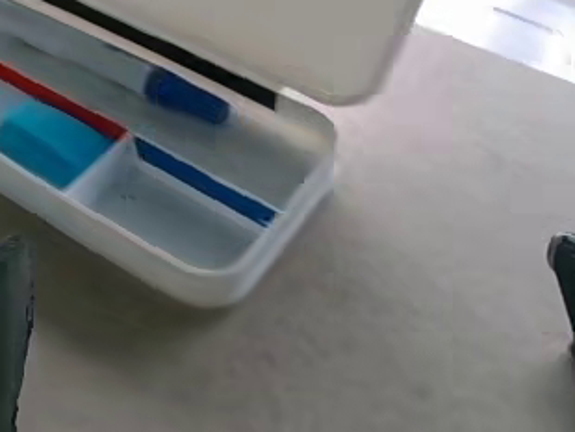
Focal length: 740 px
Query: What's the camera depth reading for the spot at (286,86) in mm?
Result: roughly 256 millimeters
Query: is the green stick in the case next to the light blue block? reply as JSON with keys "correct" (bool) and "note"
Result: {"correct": false, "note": "the stick next to the light blue block is red, not green"}
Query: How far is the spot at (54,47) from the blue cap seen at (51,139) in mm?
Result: roughly 61 millimeters
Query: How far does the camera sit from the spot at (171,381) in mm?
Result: roughly 201 millimeters
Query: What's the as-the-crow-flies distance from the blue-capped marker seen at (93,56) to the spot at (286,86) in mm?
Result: roughly 75 millimeters
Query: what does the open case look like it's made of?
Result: translucent white plastic
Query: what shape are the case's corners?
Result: rounded
